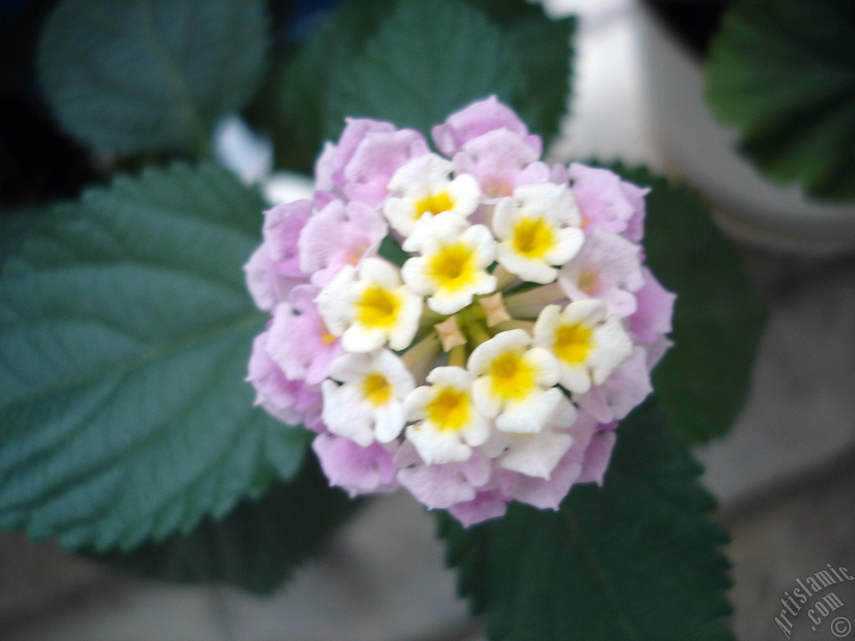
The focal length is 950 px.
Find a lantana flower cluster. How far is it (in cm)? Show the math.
Position in the image: (457, 313)
Opposite edges: (255, 251), (649, 375)
Span in the image = √((649 - 255)² + (375 - 251)²) = 413 px
True span ≈ 3.1 cm
Depth = focal length × true span / span in the image = 950 × 3.1 / 413 = 7.1 cm
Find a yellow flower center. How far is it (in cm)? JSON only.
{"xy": [452, 268], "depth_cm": 6.9}
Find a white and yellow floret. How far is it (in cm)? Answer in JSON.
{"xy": [370, 307], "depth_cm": 6.9}
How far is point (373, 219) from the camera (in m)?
0.071
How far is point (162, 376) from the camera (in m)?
0.093
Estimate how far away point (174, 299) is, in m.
0.095
